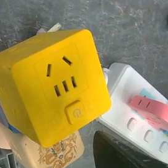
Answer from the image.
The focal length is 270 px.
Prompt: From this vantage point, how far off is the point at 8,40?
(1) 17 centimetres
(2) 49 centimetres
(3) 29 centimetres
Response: 3

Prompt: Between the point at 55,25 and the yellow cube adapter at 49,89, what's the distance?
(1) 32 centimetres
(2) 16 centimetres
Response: 2

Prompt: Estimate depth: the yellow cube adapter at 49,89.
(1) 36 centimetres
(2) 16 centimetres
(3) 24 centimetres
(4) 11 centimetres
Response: 2

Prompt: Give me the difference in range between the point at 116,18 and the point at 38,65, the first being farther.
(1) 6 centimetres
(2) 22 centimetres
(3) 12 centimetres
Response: 2

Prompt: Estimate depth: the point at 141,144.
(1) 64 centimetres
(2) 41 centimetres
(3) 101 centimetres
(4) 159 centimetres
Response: 2

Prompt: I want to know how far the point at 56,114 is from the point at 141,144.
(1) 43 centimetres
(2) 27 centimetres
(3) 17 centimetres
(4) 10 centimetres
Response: 2

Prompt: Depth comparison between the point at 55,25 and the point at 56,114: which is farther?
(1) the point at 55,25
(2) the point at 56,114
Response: 1

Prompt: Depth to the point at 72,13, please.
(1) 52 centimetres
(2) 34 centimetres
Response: 2

